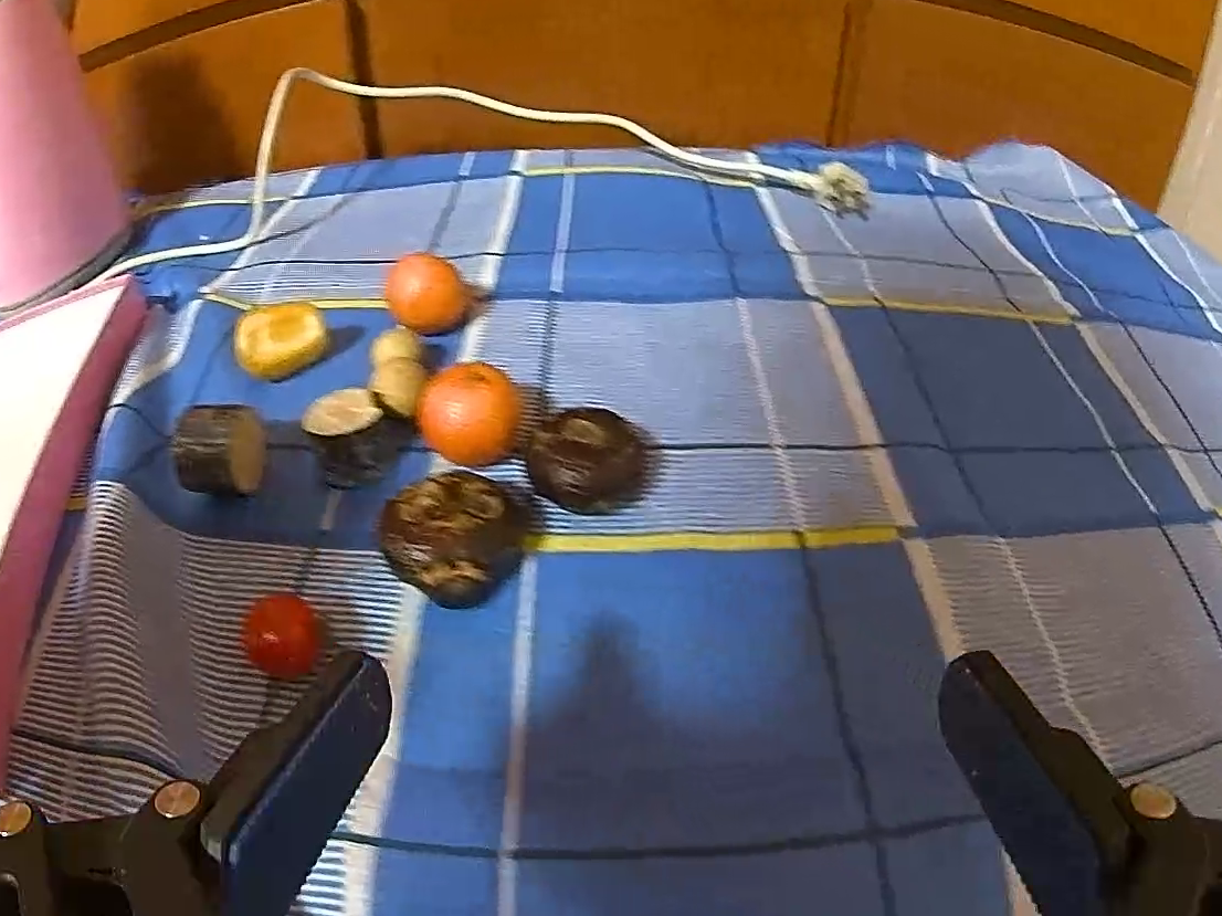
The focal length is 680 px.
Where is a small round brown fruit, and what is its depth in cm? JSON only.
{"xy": [583, 458], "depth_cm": 22.9}
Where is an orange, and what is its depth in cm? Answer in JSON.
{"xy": [467, 413], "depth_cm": 23.4}
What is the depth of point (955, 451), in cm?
27.0
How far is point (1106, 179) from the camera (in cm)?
53.4
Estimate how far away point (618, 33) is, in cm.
44.1
